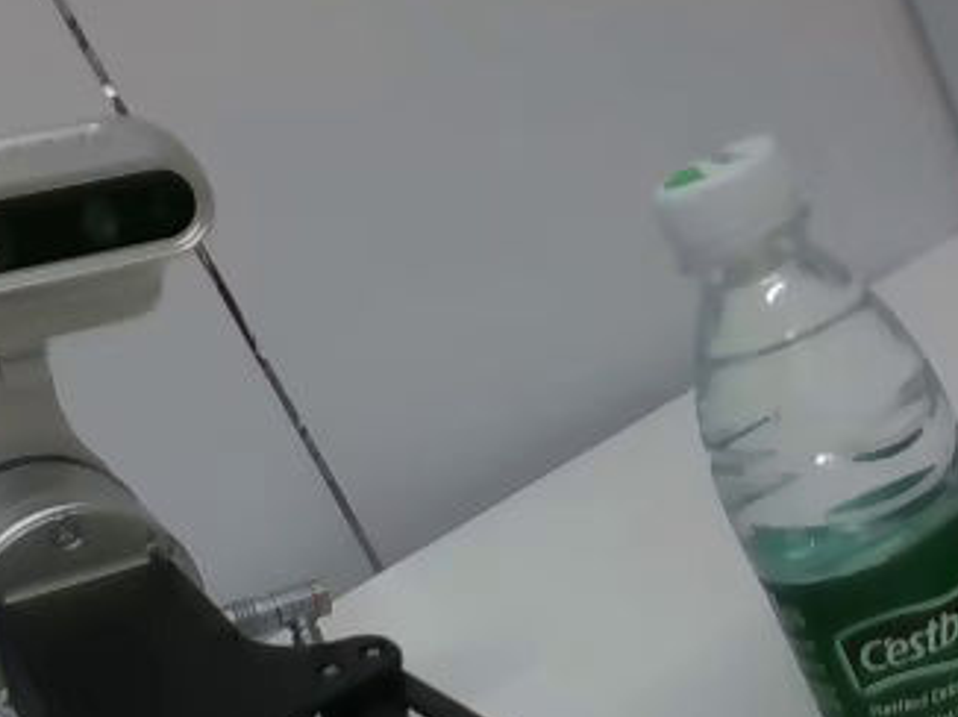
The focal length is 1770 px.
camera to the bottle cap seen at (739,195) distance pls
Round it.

It's about 0.40 m away.

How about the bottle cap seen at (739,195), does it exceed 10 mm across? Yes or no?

yes

